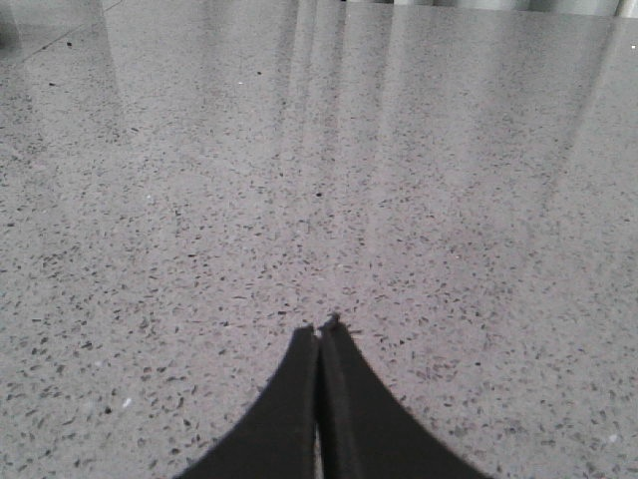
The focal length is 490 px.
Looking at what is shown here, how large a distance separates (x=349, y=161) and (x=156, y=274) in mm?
132

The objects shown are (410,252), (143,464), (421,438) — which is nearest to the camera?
(421,438)

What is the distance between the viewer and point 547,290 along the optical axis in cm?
21.0

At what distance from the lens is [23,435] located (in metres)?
0.148

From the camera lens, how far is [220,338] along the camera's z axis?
7.11 inches

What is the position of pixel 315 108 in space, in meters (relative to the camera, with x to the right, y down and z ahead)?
(0.000, -0.083, 0.341)

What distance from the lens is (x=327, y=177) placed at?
0.271 meters

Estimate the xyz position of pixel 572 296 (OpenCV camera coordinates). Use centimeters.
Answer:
(10.8, 2.9, 20.8)

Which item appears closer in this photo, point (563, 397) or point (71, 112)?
point (563, 397)

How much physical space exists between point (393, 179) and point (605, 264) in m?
0.110

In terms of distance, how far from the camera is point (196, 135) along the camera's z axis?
0.304 metres

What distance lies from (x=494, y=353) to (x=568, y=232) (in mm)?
95

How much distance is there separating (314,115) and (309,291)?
166mm

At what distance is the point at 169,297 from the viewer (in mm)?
194

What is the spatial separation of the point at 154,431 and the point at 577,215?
0.729ft

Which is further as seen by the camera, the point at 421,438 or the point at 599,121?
the point at 599,121

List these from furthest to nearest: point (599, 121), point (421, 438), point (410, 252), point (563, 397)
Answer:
point (599, 121), point (410, 252), point (563, 397), point (421, 438)

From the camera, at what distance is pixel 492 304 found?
0.661ft

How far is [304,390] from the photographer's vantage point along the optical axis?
0.083 metres

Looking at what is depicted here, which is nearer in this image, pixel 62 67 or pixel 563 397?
pixel 563 397

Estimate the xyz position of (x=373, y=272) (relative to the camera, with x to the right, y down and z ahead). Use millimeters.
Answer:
(25, 19, 213)

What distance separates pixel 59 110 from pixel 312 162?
0.172 m

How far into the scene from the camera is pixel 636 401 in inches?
6.66
